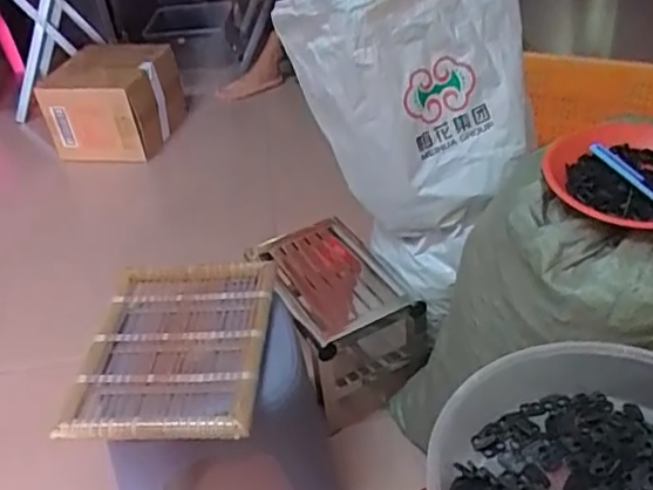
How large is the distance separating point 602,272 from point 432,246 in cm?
42.3

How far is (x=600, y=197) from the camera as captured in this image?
738 millimetres

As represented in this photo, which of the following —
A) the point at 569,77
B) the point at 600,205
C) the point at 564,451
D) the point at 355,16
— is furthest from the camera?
the point at 569,77

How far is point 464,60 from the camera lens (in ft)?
3.229

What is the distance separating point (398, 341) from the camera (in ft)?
3.738

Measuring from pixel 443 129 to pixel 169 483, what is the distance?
631 mm

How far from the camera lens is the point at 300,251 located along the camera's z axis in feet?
4.096

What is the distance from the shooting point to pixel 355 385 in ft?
3.717

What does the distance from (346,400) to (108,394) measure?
420 mm

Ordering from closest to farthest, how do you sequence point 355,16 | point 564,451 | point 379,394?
point 564,451, point 355,16, point 379,394

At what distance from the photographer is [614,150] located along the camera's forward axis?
0.787 metres

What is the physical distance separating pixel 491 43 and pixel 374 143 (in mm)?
229

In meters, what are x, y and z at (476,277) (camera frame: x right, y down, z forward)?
(0.185, 0.040, 0.824)

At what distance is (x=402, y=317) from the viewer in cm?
109.7

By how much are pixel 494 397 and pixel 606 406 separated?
82mm

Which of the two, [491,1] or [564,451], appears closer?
[564,451]

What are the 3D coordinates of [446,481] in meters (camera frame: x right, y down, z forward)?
(0.079, 0.157, 0.446)

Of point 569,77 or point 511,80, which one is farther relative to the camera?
point 569,77

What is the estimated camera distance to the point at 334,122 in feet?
3.587

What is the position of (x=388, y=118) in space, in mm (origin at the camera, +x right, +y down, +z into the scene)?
(93, -188, 1003)

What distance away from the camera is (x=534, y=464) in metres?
0.456

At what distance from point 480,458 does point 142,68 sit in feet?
5.978

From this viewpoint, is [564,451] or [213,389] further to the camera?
[213,389]
